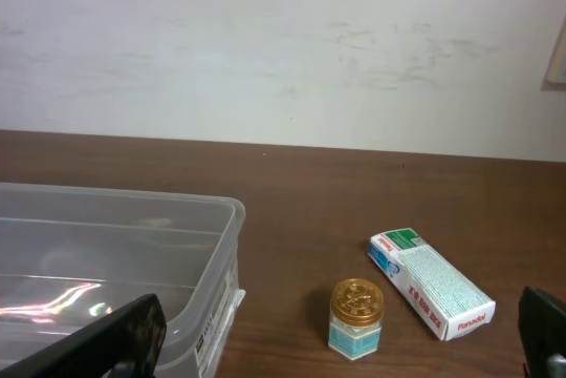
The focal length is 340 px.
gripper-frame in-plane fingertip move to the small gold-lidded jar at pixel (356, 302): right: 0.8in and down: 4.3in
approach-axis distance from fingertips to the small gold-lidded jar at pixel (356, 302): 4.7in
